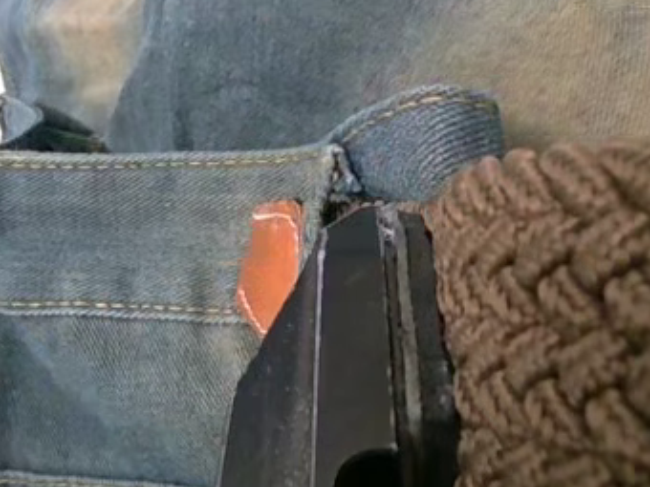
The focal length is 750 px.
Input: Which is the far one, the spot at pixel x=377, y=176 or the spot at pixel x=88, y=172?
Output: the spot at pixel x=88, y=172
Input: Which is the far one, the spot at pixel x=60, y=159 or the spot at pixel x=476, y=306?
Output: the spot at pixel x=60, y=159
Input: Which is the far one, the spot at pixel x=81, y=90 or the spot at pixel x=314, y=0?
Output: the spot at pixel x=81, y=90
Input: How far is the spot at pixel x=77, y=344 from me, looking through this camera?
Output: 15.7cm
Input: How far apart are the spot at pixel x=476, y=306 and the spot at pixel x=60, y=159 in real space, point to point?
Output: 11.8cm
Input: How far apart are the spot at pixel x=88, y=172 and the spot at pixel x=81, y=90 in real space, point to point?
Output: 16.2cm
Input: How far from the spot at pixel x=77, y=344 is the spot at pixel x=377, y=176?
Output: 7.6cm
